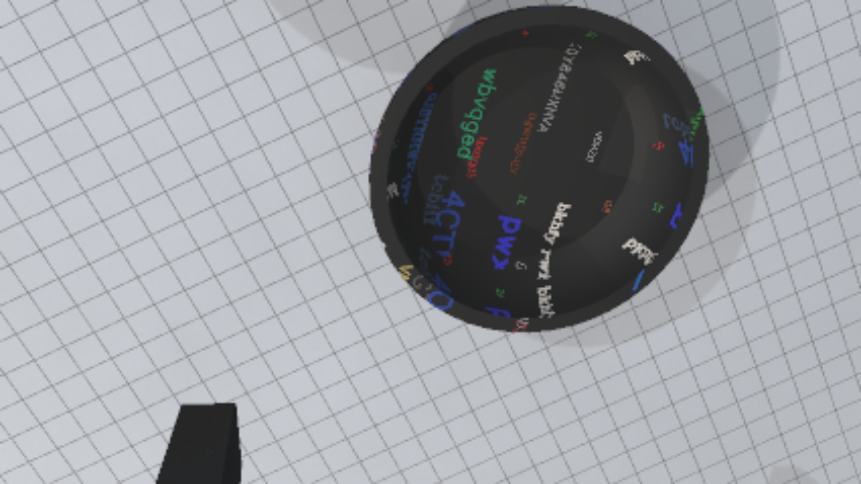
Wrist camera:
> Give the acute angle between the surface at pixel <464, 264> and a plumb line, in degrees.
42
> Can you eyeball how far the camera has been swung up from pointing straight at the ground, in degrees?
25
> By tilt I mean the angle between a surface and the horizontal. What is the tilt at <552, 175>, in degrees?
0
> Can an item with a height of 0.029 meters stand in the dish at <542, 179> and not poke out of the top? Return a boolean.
false
